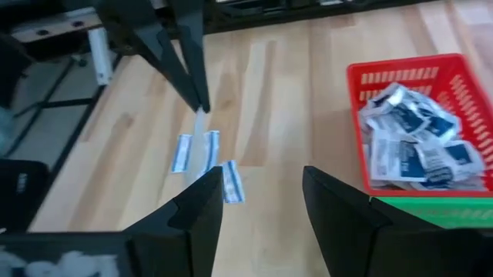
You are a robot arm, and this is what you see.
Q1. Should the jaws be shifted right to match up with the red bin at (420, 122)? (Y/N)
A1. Y

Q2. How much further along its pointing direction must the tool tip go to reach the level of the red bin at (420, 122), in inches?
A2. 4.8 in

